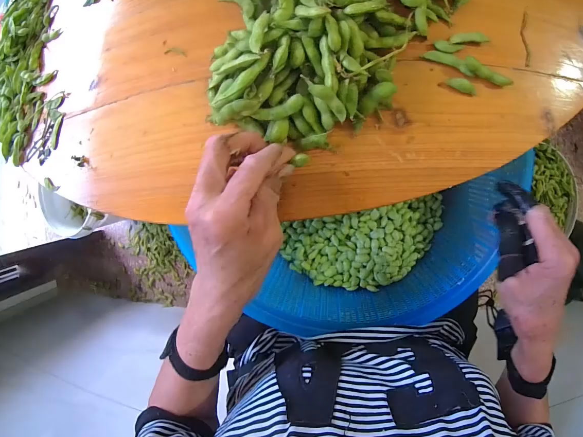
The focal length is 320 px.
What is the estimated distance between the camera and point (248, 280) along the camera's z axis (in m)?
0.23

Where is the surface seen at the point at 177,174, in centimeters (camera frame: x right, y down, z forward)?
(-10.6, -4.0, 27.9)

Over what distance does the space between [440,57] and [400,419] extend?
0.997 feet

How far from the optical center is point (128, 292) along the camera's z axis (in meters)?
1.12

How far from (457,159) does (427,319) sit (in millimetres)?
172

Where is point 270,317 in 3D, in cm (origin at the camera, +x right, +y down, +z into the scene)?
(-2.4, 10.6, 32.8)

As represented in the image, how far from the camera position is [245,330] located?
41.6 cm

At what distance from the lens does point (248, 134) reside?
0.23 meters

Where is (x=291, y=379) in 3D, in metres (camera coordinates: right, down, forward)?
(-0.002, 0.133, 0.239)

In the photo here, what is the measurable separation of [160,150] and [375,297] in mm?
291

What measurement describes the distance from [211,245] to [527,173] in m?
0.33

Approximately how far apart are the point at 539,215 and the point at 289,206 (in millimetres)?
210

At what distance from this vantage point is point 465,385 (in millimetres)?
212

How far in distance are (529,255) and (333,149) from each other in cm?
18.5

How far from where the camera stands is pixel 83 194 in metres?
0.30

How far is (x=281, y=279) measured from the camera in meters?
0.38

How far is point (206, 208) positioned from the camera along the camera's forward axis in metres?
0.20

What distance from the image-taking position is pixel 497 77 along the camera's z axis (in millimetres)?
212
